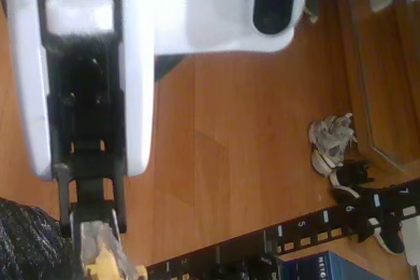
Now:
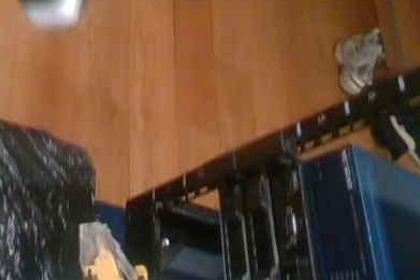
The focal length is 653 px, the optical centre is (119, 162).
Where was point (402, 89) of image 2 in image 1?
[377, 206]
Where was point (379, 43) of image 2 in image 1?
[351, 127]
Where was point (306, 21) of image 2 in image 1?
[284, 99]
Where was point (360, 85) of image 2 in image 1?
[331, 166]
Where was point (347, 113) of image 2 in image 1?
[326, 221]
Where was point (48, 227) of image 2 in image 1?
out of view
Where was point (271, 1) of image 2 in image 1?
[251, 78]
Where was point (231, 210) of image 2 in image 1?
out of view
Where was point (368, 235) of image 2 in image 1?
out of view
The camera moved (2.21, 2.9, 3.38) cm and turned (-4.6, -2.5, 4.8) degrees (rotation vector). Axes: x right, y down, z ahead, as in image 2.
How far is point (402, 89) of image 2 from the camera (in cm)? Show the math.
Match in image 1: (377, 206)
Lens distortion: small
With the camera's turn undone = (377, 206) rotated by (4.6, 2.5, -4.8) degrees = (411, 131)
Shift in y = 131 − 89 = 42 px
Pixels from centre = 131 − 162 = -31 px
Depth = (focal length × move down − pixels from centre × move ahead) / shift = (653 × 2.9 − (-31) × 3.38) / 42 = (1893.7 − (-104.78)) / 42 = 1998.48 / 42 = 47.6 cm
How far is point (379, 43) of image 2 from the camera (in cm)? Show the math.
Match in image 1: (351, 127)
Lens distortion: small
With the camera's turn undone = (351, 127) rotated by (4.6, 2.5, -4.8) degrees = (380, 52)
Shift in y = 52 − 43 = 9 px, too small to triangulate
Depth ≈ 303.5 cm
